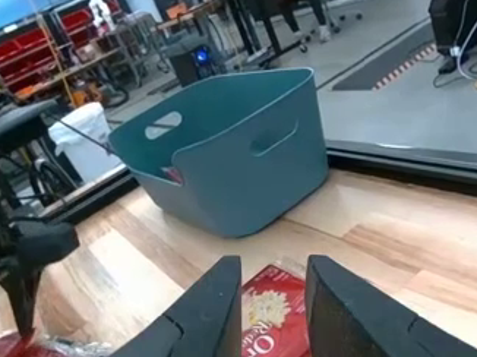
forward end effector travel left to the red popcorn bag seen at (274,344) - 16.5 cm
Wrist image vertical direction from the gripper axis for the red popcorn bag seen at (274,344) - down
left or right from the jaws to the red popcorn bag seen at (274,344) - right
